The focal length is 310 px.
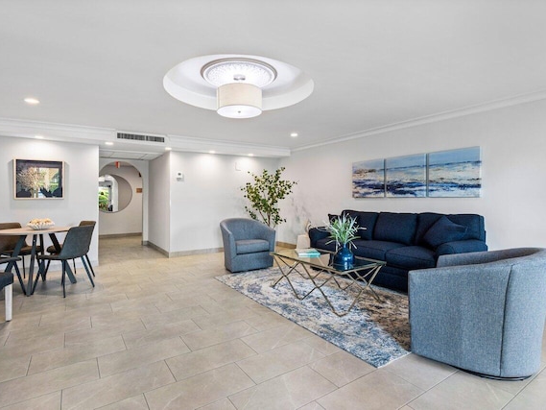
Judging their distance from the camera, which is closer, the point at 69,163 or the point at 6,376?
the point at 6,376

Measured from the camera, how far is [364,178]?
225 inches

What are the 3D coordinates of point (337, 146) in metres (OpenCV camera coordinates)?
(1.30, -1.19, 6.30)

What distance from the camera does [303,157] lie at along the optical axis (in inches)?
282

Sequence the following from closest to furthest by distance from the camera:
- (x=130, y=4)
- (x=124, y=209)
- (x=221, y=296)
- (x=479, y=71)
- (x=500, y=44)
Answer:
1. (x=130, y=4)
2. (x=500, y=44)
3. (x=479, y=71)
4. (x=221, y=296)
5. (x=124, y=209)

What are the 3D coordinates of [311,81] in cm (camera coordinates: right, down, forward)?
(43, -141, 351)

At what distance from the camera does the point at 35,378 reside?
2110mm

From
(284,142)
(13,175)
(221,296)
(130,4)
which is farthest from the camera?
(284,142)

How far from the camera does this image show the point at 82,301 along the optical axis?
12.2ft

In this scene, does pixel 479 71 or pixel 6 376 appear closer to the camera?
pixel 6 376

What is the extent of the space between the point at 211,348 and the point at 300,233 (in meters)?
4.96

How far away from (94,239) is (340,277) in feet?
14.6

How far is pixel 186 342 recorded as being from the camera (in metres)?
2.69

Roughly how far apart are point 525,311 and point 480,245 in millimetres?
1992

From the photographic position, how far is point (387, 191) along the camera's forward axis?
17.5ft

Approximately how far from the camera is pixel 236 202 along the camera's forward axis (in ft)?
23.9

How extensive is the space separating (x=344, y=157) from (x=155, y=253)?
4692mm

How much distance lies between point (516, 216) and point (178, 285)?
4.51m

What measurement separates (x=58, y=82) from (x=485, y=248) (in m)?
5.25

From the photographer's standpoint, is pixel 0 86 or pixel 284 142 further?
pixel 284 142

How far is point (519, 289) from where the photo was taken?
2.06m

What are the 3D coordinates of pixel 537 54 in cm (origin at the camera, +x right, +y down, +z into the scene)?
(224, -128, 267)

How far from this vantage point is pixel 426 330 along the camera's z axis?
2395 mm
